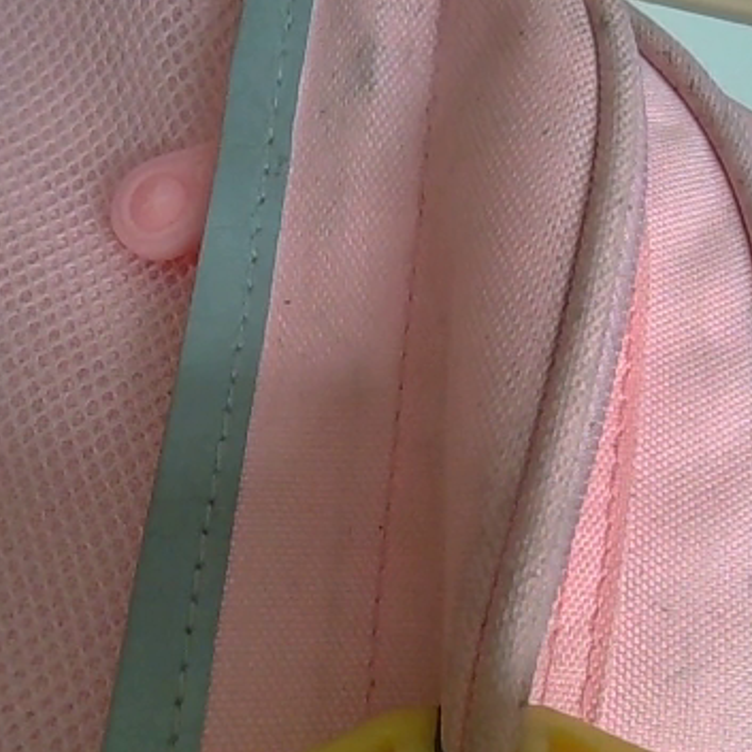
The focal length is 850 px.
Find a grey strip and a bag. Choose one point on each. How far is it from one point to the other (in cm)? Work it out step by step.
Grey strip: pixel (150, 744), depth ≈ 10.1 cm
Bag: pixel (533, 418), depth ≈ 8.8 cm
Gap in the image plane ≈ 5.9 cm
Depth gap = 10.1 - 8.8 = 1.3 cm
Distance = sqrt(gap in the image plane^2 + depth gap^2) = sqrt(5.9^2 + 1.3^2) = 6.0 cm
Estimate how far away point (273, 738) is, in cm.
10.0
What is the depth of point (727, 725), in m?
0.103
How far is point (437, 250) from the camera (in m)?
0.107
